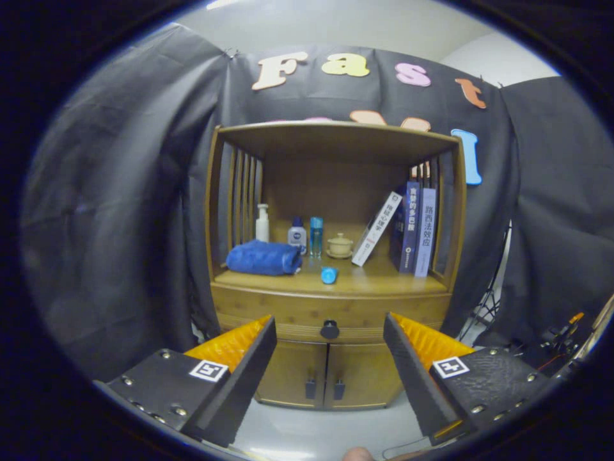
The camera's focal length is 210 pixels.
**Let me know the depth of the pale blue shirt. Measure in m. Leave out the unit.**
No pale blue shirt in view

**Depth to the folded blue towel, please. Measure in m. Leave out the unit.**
0.480

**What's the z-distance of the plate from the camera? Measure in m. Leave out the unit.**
Plate not visible

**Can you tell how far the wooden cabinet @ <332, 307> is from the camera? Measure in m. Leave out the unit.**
0.392

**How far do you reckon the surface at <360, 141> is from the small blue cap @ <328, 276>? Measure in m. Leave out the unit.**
0.373

